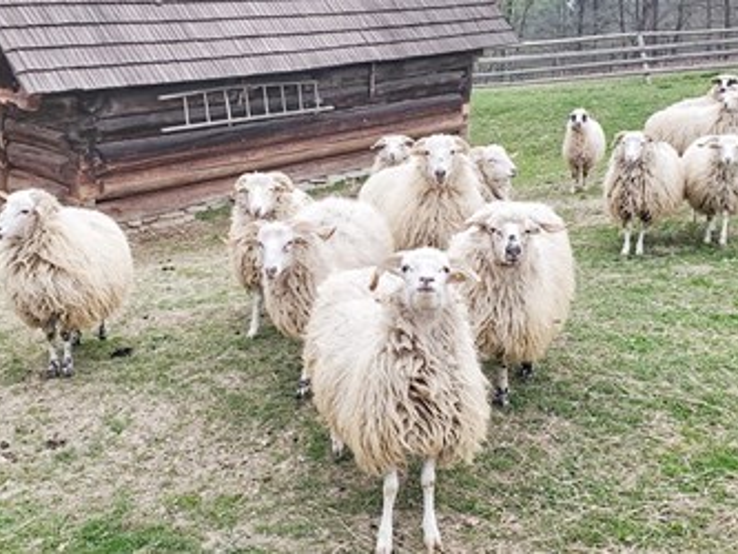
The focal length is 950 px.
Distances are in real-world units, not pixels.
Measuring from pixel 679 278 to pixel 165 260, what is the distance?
6.16m

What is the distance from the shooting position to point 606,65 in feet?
85.7

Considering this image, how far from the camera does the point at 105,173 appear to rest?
41.6 ft

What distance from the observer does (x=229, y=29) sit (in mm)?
14022

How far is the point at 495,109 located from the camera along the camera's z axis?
21.6 meters

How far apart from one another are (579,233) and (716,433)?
5370mm

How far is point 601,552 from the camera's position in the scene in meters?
4.91

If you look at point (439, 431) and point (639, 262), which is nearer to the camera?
point (439, 431)

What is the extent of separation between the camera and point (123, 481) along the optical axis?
5.93 m

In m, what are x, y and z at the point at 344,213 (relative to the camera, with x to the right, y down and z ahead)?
(-0.20, -0.51, 7.64)

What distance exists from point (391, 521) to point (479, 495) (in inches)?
28.2

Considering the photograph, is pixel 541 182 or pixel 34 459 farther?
pixel 541 182

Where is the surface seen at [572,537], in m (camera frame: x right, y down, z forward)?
(1.08, 1.39, 5.05)

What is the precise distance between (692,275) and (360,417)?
5145 millimetres

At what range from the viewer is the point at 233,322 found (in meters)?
8.65

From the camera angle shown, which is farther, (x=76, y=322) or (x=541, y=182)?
(x=541, y=182)

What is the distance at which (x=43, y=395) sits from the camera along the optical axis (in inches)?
286

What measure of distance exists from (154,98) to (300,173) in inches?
121

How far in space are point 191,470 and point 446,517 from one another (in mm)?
1714

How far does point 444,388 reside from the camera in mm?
4984

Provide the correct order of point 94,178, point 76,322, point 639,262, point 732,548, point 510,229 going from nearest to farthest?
1. point 732,548
2. point 510,229
3. point 76,322
4. point 639,262
5. point 94,178

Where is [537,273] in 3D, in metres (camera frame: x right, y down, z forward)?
(1.17, -0.02, 6.58)

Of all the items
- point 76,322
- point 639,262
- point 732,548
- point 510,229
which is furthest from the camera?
point 639,262
